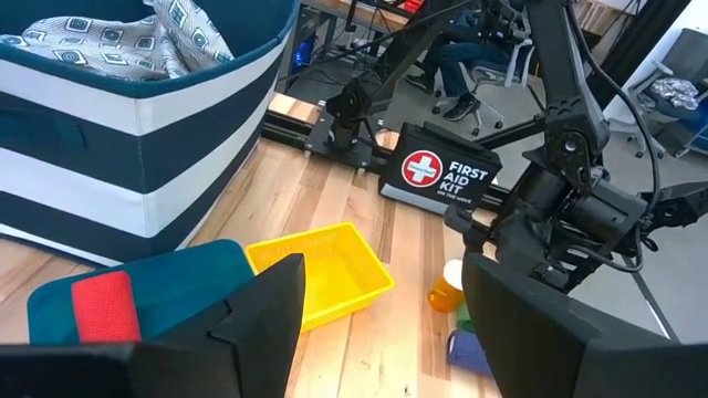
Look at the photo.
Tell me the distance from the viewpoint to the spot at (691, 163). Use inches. It's 144.8 inches away.
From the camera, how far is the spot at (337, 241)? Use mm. The depth is 504 millimeters.
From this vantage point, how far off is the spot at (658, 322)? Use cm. I'd say 195.7 centimeters.
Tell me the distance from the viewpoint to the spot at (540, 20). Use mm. 403 millimeters.
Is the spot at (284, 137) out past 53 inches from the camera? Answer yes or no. No
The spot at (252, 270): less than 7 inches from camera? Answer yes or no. No
